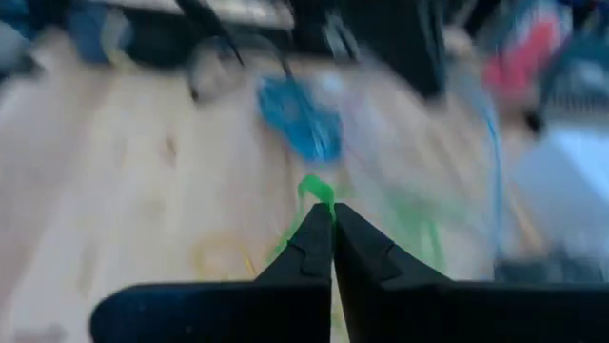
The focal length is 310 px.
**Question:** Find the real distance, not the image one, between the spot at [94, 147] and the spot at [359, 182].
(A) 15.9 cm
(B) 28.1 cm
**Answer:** B

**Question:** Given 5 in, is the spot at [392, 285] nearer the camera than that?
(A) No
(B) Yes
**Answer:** B

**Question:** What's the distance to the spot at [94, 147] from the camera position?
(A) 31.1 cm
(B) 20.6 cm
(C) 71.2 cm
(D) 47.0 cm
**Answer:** A

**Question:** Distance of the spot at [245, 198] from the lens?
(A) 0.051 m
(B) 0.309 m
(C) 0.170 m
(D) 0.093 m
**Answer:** B

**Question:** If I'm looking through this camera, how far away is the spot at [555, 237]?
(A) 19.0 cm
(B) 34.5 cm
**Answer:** B

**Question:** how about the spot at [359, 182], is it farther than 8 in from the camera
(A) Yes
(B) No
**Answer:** A

